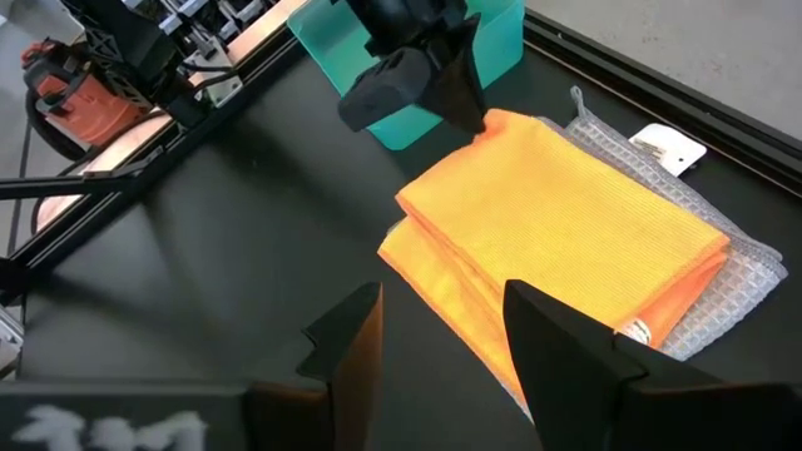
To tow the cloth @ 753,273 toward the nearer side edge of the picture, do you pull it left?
No

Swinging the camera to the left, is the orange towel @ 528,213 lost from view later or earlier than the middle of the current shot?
Earlier

